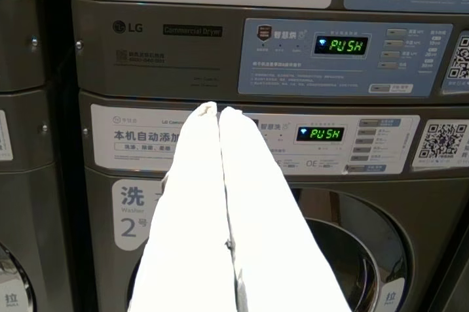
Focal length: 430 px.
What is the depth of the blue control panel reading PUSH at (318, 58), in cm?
60.3
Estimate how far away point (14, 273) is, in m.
0.781
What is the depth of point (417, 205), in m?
0.727
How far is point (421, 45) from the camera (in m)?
0.575
